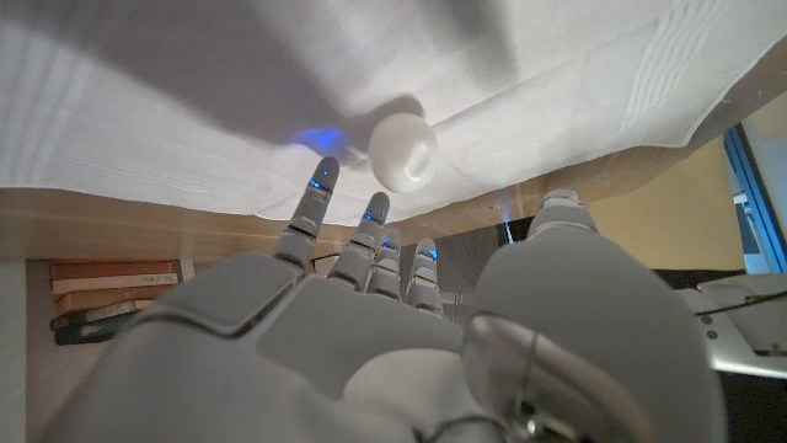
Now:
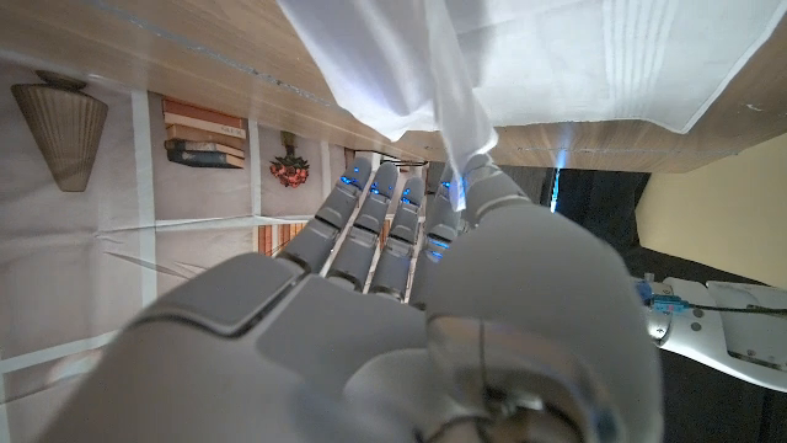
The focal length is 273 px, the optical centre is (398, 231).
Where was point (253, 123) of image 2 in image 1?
[187, 262]
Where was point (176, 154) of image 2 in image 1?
[69, 333]
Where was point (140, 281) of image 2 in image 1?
out of view
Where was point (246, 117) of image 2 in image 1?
[177, 257]
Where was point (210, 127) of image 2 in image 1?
[127, 281]
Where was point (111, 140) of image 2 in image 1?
out of view
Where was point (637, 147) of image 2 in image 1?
[606, 179]
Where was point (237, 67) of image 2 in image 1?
[155, 195]
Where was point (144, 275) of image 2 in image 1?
out of view
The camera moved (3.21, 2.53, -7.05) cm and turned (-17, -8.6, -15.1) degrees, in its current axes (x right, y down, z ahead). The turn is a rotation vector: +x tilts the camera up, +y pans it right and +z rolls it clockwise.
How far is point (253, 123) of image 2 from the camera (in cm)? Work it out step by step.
In image 1: (187, 262)
Lens distortion: small, but non-square pixels can throw off triangulation
Depth ~ 54.4 cm
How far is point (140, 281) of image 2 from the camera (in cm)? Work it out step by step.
In image 1: out of view, so can't triangulate
Depth ~ 43.0 cm
